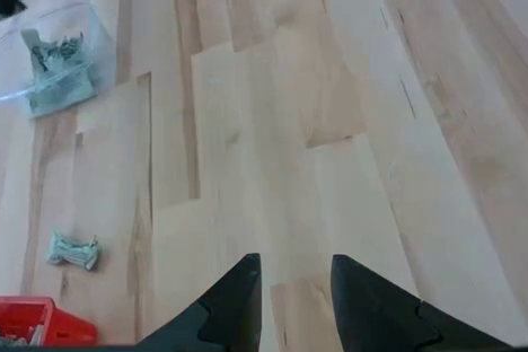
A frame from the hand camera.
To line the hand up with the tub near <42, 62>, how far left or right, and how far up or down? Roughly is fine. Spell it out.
Twenty-four centimetres to the left and seven centimetres up.
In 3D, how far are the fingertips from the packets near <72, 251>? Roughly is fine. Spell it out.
Twenty-four centimetres.
